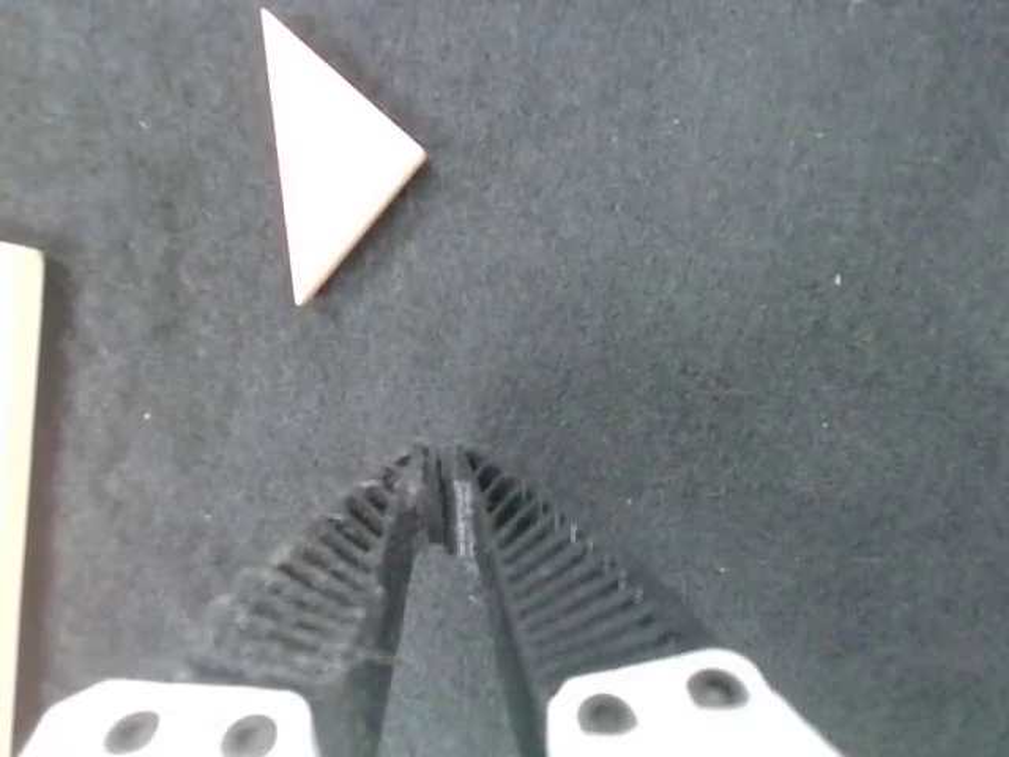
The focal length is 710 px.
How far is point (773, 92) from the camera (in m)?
0.129
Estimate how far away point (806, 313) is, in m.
0.136
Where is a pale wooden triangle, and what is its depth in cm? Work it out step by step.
Position in the image: (331, 158)
Opposite edges: (278, 157), (416, 141)
Size in the image = sqrt((416 - 278)^2 + (157 - 141)^2) = 139 px
Physical size ≈ 2.3 cm
Distance = focal length * physical size / size in the image = 710 * 2.3 / 139 = 11.7 cm
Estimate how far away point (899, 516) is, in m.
0.142
